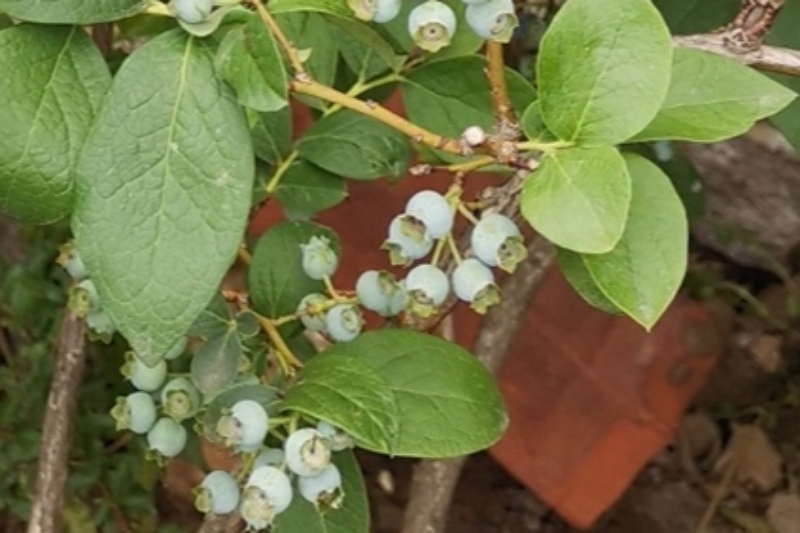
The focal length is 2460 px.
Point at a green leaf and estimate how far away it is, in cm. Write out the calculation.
Location: (163, 191)
Edges: (146, 356), (176, 33)
Apparent size = √((176 - 146)² + (356 - 33)²) = 324 px
Real size ≈ 6.5 cm
Distance = focal length × real size / apparent size = 2460 × 6.5 / 324 = 49.4 cm
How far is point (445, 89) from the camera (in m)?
0.57
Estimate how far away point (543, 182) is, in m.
0.48
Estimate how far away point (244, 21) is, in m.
0.50
